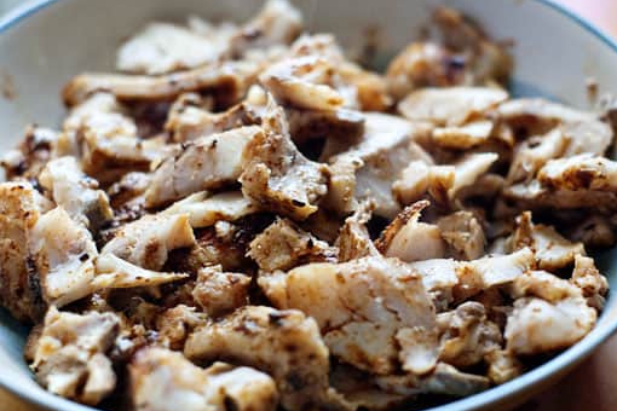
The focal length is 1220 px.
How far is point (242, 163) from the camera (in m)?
0.32
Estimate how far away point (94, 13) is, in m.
0.41
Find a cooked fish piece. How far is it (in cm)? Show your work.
Location: (166, 85)
Edge pixels: (64, 90), (255, 77)
Span in the image = √((255 - 64)² + (90 - 77)²) = 191 px
Physical span ≈ 6.0 cm
Depth = focal length · physical span / span in the image = 1220 · 6.0 / 191 = 38.3 cm
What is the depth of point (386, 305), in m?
0.30
